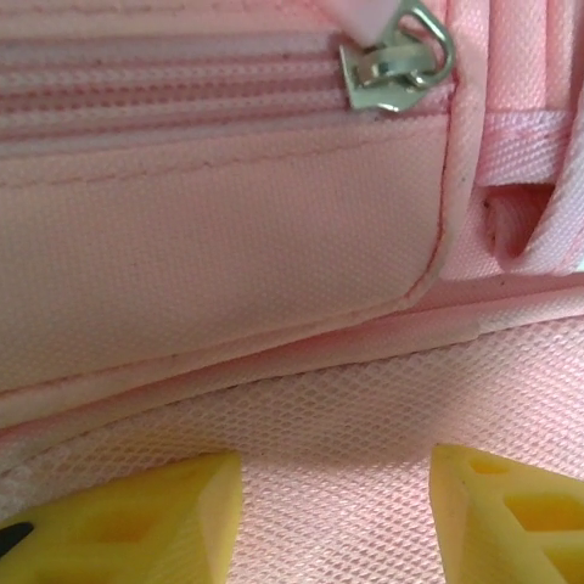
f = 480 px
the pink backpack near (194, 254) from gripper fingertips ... 50 mm
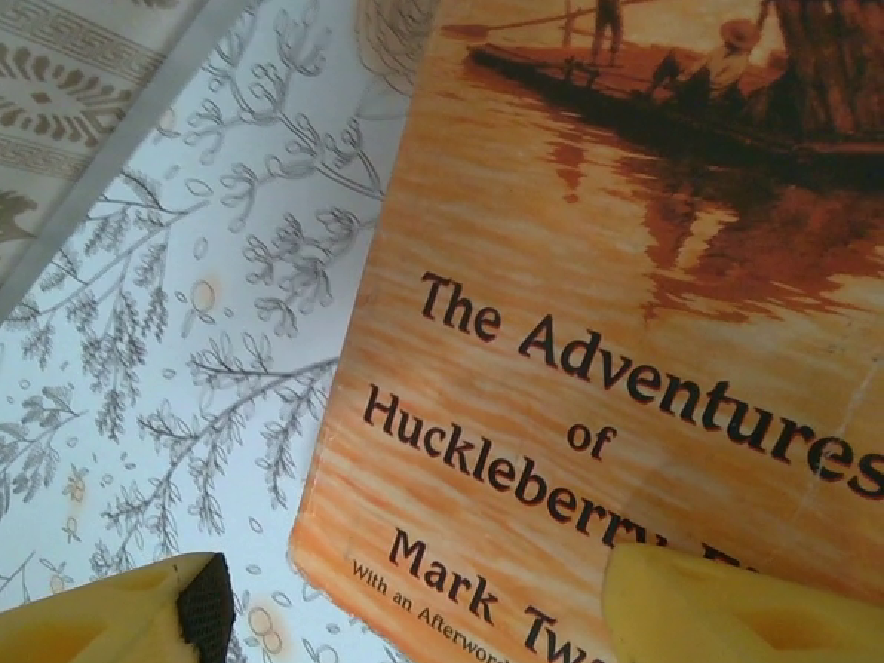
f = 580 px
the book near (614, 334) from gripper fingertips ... 49 mm
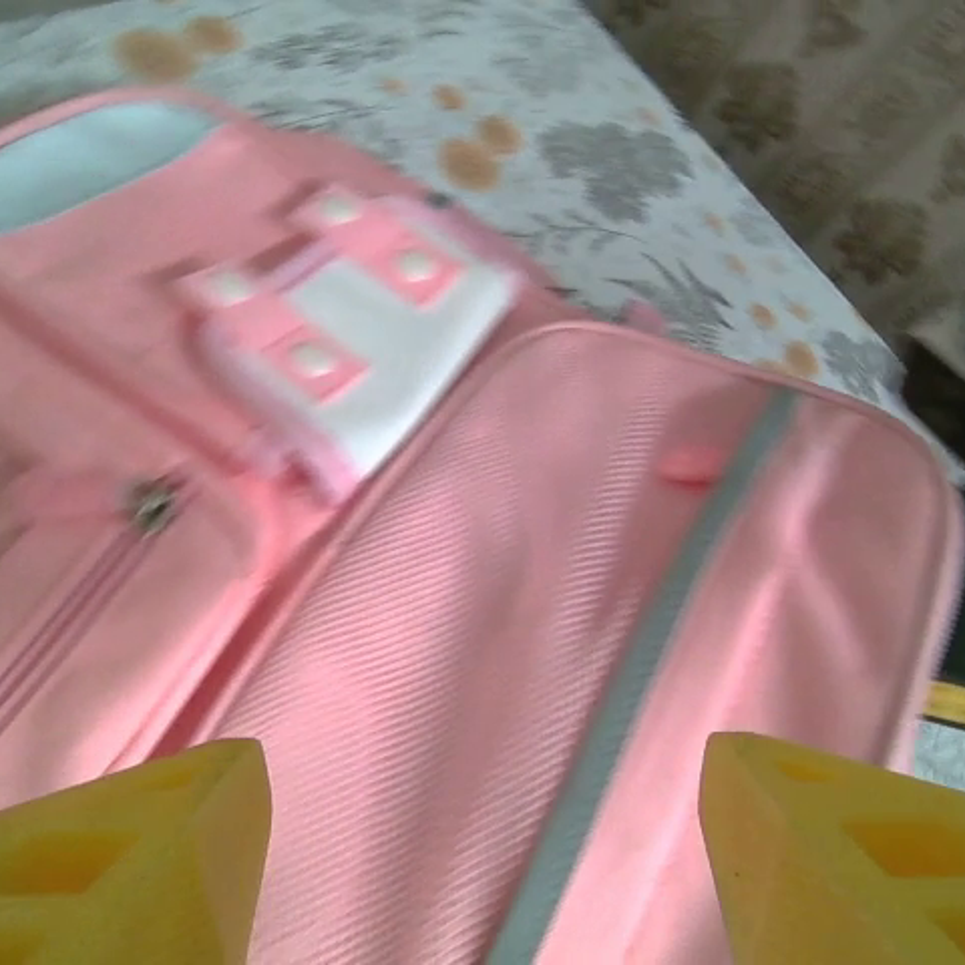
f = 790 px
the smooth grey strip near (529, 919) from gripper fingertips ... 92 mm
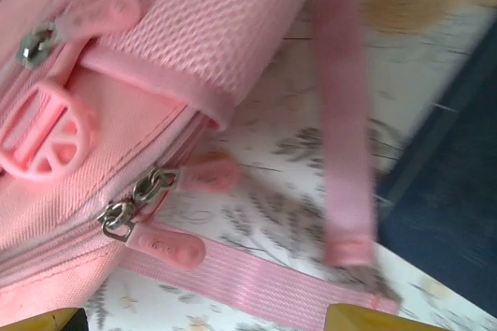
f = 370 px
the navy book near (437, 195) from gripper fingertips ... 127 mm
